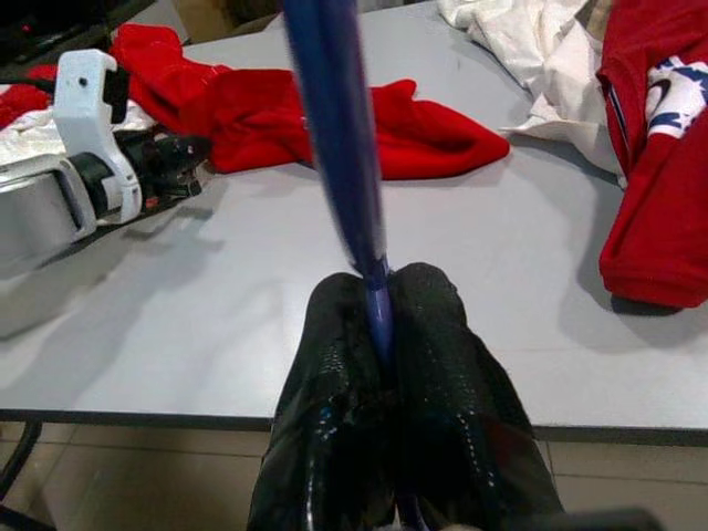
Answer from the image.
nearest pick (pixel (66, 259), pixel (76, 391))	pixel (76, 391)
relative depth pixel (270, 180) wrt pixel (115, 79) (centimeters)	8.0
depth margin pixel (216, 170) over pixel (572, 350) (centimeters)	20.2
